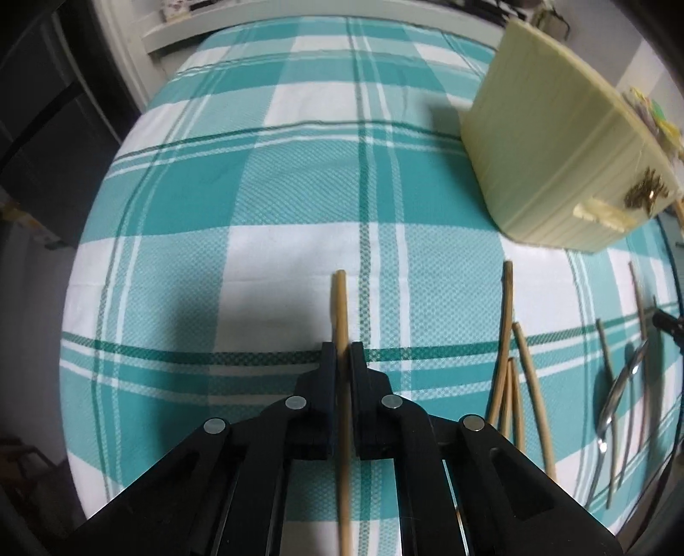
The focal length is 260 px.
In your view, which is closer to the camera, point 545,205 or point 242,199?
point 545,205

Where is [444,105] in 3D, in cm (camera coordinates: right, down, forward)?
(10.3, -17.5, 20.2)

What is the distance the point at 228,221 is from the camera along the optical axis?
0.149 m

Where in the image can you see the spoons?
(617, 392)

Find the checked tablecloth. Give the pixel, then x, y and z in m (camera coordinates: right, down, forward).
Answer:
[257,205], at (-0.051, -0.048, 0.153)

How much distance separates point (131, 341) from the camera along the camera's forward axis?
12.2 cm

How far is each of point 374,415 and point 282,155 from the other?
0.168m

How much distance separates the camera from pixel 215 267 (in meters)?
0.140

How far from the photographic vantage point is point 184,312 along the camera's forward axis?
130mm

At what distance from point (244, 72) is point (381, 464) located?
37.1 cm

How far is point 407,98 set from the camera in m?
0.201

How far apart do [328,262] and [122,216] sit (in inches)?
6.58

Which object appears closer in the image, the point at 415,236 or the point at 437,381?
the point at 437,381

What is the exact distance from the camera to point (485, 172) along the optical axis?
0.517 ft

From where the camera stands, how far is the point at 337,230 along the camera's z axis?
15.0cm

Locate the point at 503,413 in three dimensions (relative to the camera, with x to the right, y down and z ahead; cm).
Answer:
(9.6, 7.6, 11.9)

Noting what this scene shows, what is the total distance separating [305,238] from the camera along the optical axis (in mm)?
147

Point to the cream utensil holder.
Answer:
[552,158]

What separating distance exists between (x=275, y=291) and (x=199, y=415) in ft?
0.266

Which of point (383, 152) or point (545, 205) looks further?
point (383, 152)
